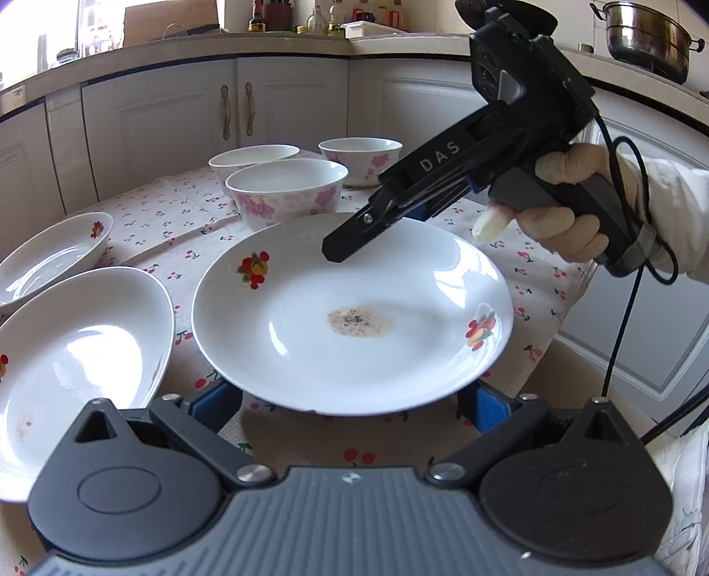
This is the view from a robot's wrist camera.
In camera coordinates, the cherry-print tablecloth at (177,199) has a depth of 0.392 meters.
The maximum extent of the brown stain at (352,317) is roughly 0.036 meters.
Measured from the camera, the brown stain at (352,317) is 0.189 meters away.
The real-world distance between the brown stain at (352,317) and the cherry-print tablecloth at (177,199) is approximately 0.345 meters.
